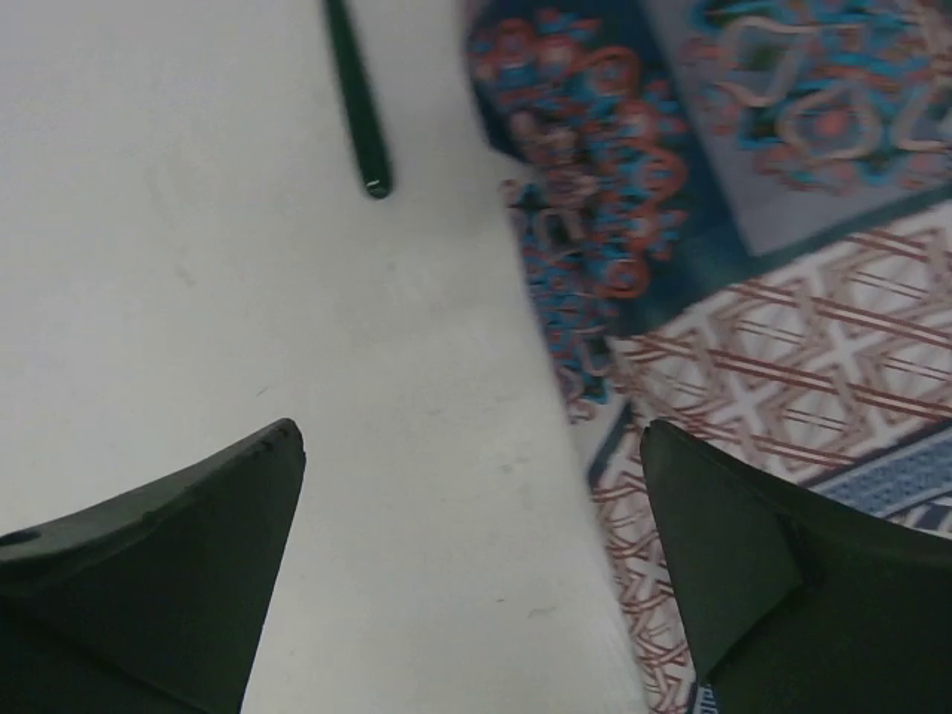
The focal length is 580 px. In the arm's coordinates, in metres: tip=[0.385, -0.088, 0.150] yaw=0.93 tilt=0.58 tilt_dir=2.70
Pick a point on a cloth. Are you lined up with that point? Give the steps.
Cloth: at (732, 222)
Where the gripper would land: (510, 313)
Gap right in the image ≈ 0.079 m
Gap up in the image ≈ 0.048 m
Image right, in the arm's axes = (cos(yaw), sin(yaw)) = (cos(0.93), sin(0.93)) = (0.598, 0.802)
Image up, in the arm's axes = (-sin(yaw), cos(yaw)) = (-0.802, 0.598)
Move = gap right × image right + gap up × image up = 0.079 × (0.598, 0.802) + 0.048 × (-0.802, 0.598) = (0.009, 0.092) m
Goal = tip + move = (0.385, -0.088) + (0.009, 0.092) = (0.394, 0.004) m
Length of the move = √(0.009² + 0.092²) = 0.092 m
Lined up (within 0.02 m)? 0.092 ≥ 0.02, so no
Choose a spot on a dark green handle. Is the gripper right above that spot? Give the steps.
Dark green handle: at (354, 88)
Where the gripper would land: (510, 313)
Gap right in the image ≈ -0.066 m
Gap up in the image ≈ 0.097 m
Image right, in the arm's axes = (cos(yaw), sin(yaw)) = (cos(0.93), sin(0.93)) = (0.598, 0.802)
Image up, in the arm's axes = (-sin(yaw), cos(yaw)) = (-0.802, 0.598)
Move = gap right × image right + gap up × image up = -0.066 × (0.598, 0.802) + 0.097 × (-0.802, 0.598) = (-0.117, 0.005) m
Goal = tip + move = (0.385, -0.088) + (-0.117, 0.005) = (0.268, -0.083) m
Length of the move = √((-0.117)² + 0.005²) = 0.117 m
Lined up (within 0.02 m)? 0.117 ≥ 0.02, so no
